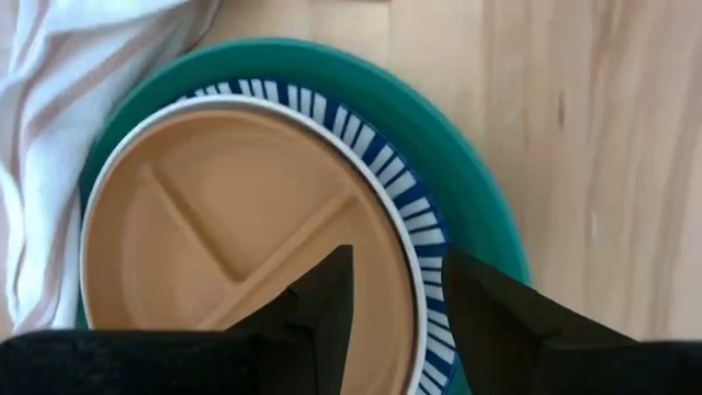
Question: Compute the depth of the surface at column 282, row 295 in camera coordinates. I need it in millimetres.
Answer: Roughly 72 millimetres from the viewpoint.

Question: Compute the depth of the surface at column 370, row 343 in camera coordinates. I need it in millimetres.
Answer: Roughly 154 millimetres from the viewpoint.

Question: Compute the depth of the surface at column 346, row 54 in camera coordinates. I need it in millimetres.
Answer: Roughly 145 millimetres from the viewpoint.

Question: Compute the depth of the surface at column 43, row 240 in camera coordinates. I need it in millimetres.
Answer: Roughly 187 millimetres from the viewpoint.

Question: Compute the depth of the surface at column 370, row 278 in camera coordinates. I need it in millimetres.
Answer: Roughly 153 millimetres from the viewpoint.

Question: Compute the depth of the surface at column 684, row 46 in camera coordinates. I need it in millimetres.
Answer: Roughly 143 millimetres from the viewpoint.

